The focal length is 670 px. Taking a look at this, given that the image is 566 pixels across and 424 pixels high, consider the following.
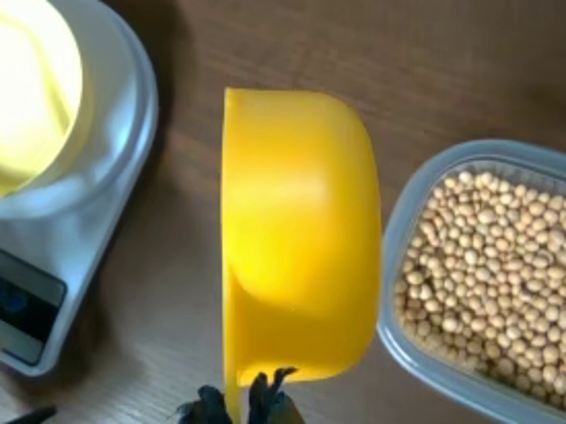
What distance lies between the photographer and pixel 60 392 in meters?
0.395

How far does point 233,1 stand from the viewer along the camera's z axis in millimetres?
413

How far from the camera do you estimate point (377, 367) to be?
379mm

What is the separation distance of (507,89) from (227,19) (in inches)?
6.67

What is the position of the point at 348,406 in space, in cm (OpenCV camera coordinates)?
(3.6, 10.9, 37.8)

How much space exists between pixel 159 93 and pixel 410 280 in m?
0.192

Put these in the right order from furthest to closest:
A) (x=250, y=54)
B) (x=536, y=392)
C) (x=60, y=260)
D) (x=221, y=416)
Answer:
(x=250, y=54) → (x=60, y=260) → (x=536, y=392) → (x=221, y=416)

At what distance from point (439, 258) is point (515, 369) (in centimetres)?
6.2

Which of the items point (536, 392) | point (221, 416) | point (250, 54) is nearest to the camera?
point (221, 416)

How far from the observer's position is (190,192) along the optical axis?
1.316 ft

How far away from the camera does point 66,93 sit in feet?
1.174

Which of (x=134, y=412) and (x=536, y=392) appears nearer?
(x=536, y=392)

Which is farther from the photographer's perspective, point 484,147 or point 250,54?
point 250,54

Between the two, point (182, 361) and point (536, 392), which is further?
point (182, 361)

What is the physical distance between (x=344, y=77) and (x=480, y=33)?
3.17 inches

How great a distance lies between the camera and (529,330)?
32.6cm

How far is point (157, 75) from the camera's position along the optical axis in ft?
1.351

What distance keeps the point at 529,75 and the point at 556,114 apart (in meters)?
0.026

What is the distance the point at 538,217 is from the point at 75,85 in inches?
9.32

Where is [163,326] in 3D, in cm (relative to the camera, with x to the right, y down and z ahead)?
(-7.2, 6.8, 39.3)

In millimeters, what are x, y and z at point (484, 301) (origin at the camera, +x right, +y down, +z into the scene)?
(96, 43, 331)

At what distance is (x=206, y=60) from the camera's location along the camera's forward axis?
16.14 inches

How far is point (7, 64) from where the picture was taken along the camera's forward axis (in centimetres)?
36.9
